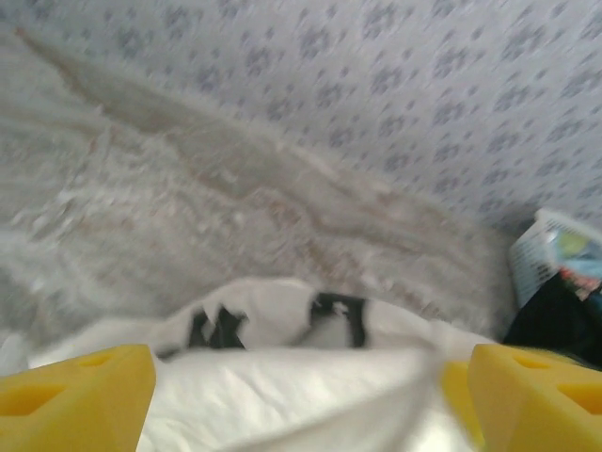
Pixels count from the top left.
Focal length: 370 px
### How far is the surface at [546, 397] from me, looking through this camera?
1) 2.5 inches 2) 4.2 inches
1

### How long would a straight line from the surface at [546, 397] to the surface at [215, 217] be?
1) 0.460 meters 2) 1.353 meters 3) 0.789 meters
1

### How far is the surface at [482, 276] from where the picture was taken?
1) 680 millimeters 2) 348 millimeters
1

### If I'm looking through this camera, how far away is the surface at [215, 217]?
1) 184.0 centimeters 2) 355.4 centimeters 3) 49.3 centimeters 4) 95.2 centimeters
3

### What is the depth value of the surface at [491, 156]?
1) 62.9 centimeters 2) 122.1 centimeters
1

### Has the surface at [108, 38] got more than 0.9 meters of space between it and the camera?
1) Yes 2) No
2

